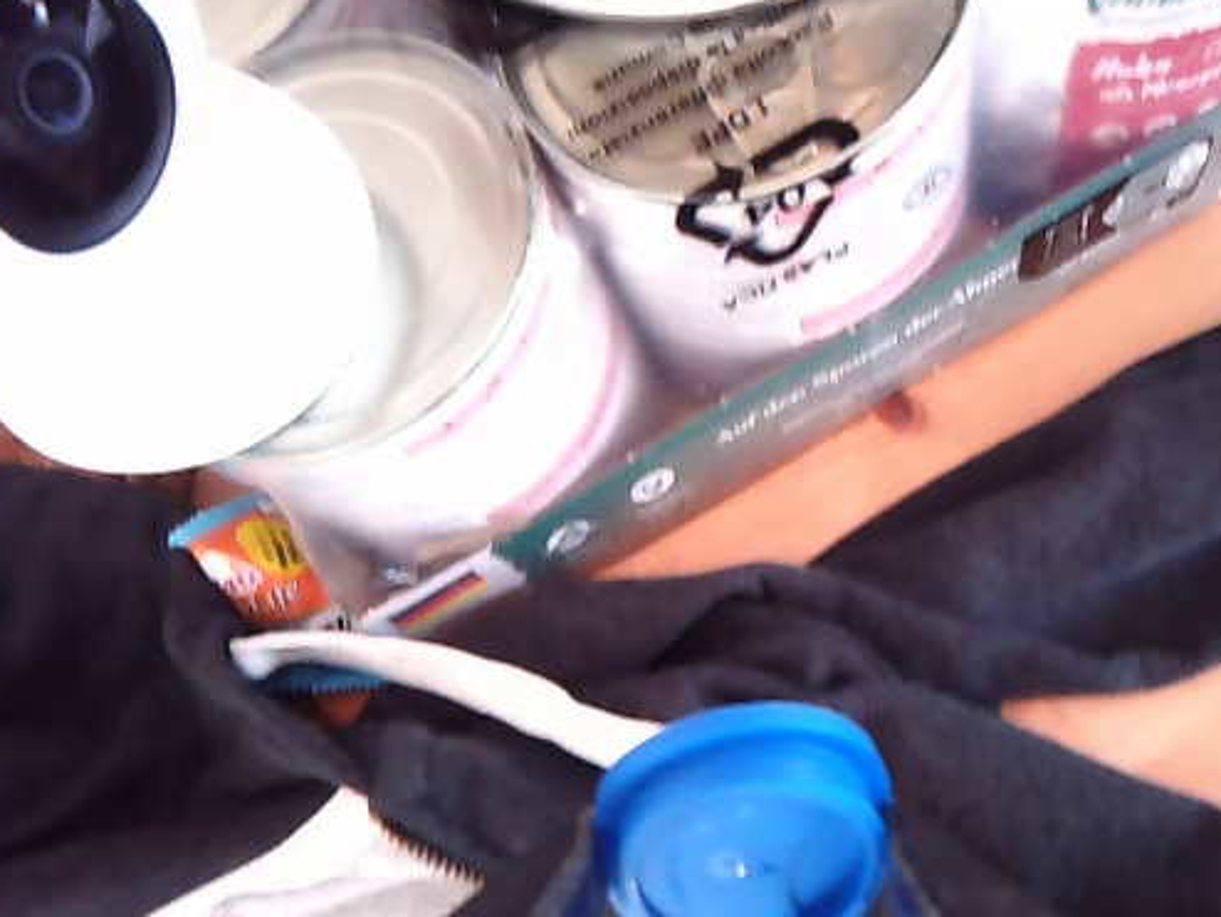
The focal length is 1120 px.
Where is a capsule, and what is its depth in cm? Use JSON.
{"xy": [742, 831], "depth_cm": 11.3}
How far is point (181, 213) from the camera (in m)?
0.190
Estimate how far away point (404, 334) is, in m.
0.225
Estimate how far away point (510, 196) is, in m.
0.226
